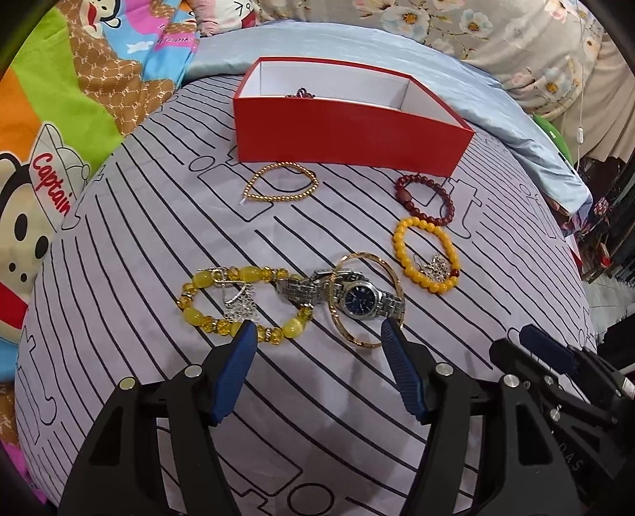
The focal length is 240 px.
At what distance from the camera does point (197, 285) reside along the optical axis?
0.463ft

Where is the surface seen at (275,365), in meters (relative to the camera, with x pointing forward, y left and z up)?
(0.125, 0.024, -0.060)

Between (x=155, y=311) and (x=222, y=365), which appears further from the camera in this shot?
(x=155, y=311)

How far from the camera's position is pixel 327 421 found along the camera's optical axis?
11.1 centimetres

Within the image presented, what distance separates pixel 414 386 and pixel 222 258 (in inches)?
5.38

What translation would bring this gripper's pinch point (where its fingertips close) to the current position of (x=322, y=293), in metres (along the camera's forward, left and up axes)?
(0.014, -0.003, 0.014)

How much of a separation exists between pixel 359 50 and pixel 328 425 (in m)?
0.727

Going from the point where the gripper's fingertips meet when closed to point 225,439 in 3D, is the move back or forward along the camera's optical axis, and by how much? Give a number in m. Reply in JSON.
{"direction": "back", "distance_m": 0.032}

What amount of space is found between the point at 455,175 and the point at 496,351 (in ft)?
0.683

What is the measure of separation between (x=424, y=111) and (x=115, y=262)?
0.381 m

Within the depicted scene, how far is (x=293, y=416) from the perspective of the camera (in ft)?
0.364

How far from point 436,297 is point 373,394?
0.272 ft

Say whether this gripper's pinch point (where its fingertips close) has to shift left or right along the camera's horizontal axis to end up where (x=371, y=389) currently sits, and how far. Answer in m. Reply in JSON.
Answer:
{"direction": "right", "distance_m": 0.031}

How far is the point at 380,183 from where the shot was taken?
0.212 meters

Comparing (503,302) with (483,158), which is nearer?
(503,302)

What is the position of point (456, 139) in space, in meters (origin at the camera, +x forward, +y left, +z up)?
(0.190, -0.136, 0.115)

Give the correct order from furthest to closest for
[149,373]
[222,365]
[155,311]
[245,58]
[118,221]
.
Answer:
[245,58], [118,221], [155,311], [149,373], [222,365]

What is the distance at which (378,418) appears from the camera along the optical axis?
113mm

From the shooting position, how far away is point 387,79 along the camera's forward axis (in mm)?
282

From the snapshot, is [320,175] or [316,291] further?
[320,175]

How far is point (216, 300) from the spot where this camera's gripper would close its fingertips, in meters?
0.064

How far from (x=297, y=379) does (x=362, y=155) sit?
0.191 metres

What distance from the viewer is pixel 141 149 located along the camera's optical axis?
0.207 meters

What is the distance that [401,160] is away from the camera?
0.217m

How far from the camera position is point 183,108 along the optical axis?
0.265m

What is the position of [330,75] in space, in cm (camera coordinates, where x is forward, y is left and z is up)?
(27.7, -1.9, 25.9)

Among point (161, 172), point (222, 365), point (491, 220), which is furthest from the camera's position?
point (491, 220)
